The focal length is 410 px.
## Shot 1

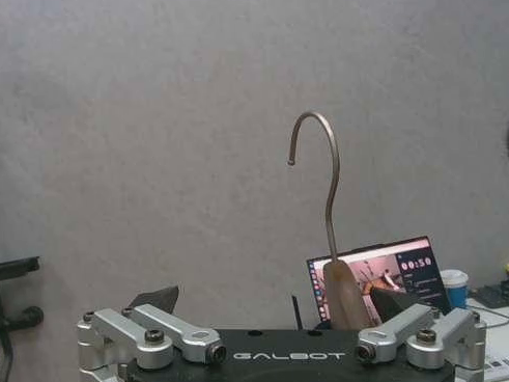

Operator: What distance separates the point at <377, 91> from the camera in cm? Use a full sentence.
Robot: From the look of it, the point at <377, 91> is 126 centimeters from the camera.
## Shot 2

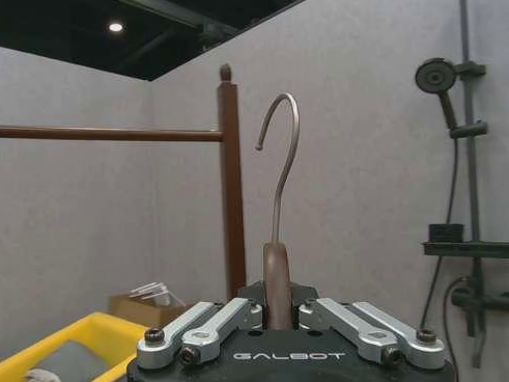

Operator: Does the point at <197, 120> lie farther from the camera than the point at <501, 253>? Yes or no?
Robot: yes
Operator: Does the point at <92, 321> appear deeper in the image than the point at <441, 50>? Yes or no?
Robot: yes
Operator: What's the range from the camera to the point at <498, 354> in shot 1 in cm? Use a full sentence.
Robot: The camera sees the point at <498, 354> in shot 1 at a depth of 95 centimeters.
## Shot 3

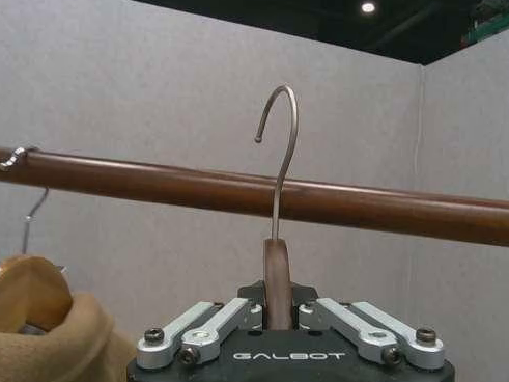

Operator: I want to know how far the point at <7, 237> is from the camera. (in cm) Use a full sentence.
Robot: Measured from the camera, the point at <7, 237> is 80 centimeters away.
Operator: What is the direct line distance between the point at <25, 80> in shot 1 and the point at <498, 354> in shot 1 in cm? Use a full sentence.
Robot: The 3D distance between the point at <25, 80> in shot 1 and the point at <498, 354> in shot 1 comes to 146 centimeters.
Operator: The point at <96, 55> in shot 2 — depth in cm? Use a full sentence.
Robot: The scene depth at the point at <96, 55> in shot 2 is 484 centimeters.
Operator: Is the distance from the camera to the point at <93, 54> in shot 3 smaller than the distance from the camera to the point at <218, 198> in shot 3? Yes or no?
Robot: no
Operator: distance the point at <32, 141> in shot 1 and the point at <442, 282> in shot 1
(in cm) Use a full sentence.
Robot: A straight line from the point at <32, 141> in shot 1 to the point at <442, 282> in shot 1 would be 123 centimeters long.
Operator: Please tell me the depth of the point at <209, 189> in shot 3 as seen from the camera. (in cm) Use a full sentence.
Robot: The scene depth at the point at <209, 189> in shot 3 is 25 centimeters.
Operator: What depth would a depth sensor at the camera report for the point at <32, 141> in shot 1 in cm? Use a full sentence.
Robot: The z-distance from the camera to the point at <32, 141> in shot 1 is 121 centimeters.
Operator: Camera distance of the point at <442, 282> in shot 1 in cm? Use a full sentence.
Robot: Seen from the camera, the point at <442, 282> in shot 1 lies at a depth of 108 centimeters.
